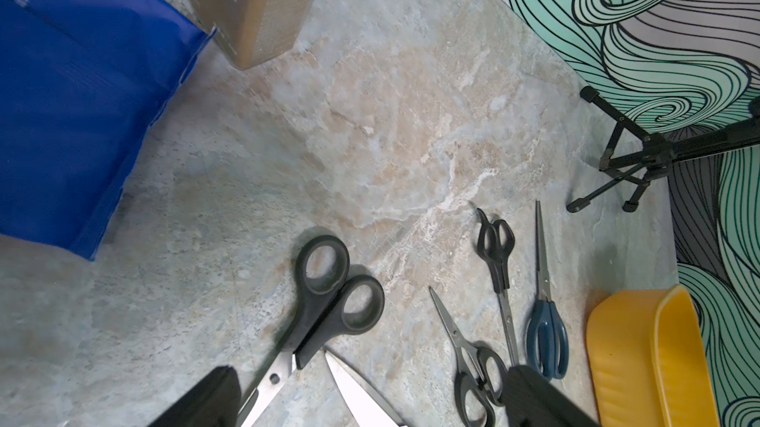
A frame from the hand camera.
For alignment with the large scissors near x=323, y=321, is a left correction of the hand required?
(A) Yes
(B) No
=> (A) Yes
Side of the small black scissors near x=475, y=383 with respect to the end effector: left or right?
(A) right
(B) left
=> (A) right
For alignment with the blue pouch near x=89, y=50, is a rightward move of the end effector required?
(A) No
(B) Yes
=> (A) No
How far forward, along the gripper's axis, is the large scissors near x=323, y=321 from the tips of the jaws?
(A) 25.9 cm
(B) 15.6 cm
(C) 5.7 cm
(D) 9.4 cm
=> (C) 5.7 cm
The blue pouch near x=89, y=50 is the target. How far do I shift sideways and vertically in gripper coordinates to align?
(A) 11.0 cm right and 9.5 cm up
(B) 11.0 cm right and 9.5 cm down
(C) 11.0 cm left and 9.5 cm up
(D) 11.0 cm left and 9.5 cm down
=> (C) 11.0 cm left and 9.5 cm up
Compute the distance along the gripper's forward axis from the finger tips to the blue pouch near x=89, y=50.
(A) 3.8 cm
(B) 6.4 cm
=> (B) 6.4 cm
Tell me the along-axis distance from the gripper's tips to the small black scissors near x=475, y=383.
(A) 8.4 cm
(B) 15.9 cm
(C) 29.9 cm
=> (A) 8.4 cm
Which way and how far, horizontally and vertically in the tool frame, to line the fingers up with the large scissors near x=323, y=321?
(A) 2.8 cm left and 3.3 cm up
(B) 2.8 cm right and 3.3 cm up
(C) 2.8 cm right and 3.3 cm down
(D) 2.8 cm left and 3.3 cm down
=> (D) 2.8 cm left and 3.3 cm down
